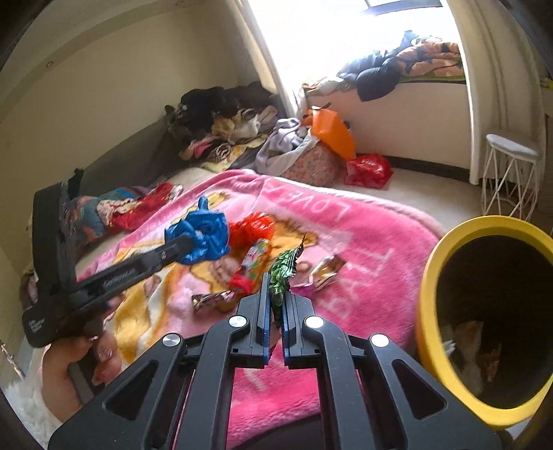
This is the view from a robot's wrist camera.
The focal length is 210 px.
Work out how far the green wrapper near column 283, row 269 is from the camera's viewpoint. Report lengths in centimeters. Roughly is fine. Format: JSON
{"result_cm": 11}

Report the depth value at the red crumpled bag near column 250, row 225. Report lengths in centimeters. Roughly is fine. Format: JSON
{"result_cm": 36}

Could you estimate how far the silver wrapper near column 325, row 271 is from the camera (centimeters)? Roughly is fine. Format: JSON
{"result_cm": 26}

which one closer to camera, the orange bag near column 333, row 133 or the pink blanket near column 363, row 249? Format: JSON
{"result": "pink blanket"}

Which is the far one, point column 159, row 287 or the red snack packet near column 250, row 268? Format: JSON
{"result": "point column 159, row 287"}

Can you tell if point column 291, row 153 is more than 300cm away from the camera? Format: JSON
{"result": false}

